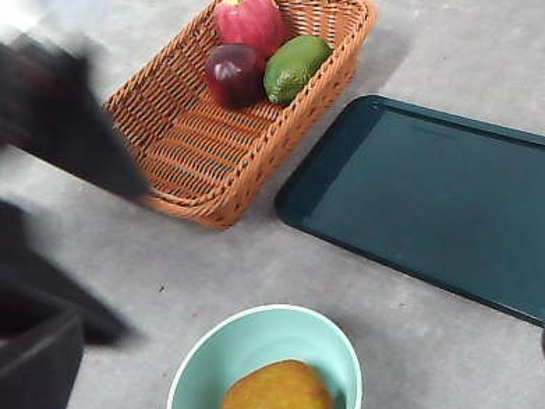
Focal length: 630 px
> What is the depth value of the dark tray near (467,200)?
About 49.4 cm
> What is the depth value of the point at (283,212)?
About 53.9 cm
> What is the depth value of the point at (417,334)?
About 43.9 cm
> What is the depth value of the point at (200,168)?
About 59.5 cm
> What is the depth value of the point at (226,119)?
About 63.0 cm
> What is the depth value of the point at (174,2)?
About 83.0 cm
